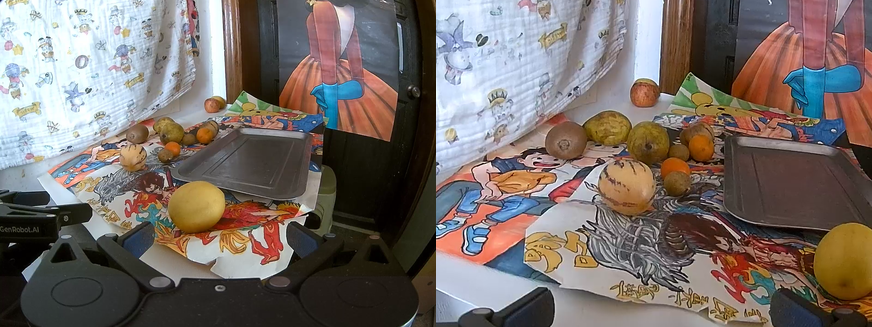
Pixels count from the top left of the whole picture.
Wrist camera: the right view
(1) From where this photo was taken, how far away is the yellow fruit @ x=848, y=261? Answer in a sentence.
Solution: The camera's distance to the yellow fruit @ x=848, y=261 comes out to 8.1 inches.
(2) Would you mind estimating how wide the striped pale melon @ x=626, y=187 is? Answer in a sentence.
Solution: Side to side, the width of the striped pale melon @ x=626, y=187 is about 2.0 inches.
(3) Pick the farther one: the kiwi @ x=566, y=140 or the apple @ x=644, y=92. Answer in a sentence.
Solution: Of the two, the kiwi @ x=566, y=140 and the apple @ x=644, y=92, the farther is the apple.
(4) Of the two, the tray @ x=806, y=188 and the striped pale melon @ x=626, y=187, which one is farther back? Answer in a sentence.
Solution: In this photo, of the tray @ x=806, y=188 and the striped pale melon @ x=626, y=187, the more distant one is the tray.
